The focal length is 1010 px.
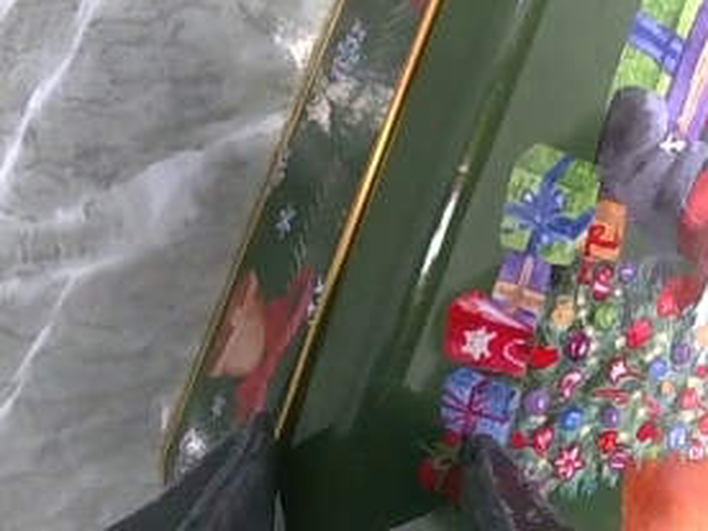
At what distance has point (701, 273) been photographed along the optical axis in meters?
0.160

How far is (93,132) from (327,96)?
45mm

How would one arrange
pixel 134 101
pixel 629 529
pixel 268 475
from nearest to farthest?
pixel 268 475 < pixel 629 529 < pixel 134 101

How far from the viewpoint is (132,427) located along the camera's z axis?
0.200m

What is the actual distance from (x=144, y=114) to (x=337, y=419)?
0.075 metres

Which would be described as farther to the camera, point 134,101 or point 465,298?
point 134,101

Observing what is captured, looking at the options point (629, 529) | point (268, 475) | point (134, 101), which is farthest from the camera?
point (134, 101)

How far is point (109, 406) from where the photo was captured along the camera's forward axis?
0.197 meters

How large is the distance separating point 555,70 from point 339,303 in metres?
0.045

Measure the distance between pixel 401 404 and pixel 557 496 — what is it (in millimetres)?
34

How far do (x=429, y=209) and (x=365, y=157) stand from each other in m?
0.015

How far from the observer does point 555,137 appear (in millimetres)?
144

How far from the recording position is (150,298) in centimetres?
19.5

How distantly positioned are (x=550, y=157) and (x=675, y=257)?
0.030 metres

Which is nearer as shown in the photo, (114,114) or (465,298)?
(465,298)

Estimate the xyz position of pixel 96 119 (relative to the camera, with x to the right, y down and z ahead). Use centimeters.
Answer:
(-4.6, -2.6, 18.4)

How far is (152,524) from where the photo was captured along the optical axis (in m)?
0.103

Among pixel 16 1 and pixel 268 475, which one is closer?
pixel 268 475

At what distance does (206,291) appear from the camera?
19.9cm

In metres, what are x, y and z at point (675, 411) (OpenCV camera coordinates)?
(0.054, 0.024, 0.164)

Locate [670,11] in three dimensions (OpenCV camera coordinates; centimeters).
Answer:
(4.7, -3.7, 14.8)

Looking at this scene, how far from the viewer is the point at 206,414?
18.3cm

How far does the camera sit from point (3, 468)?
19.2 cm
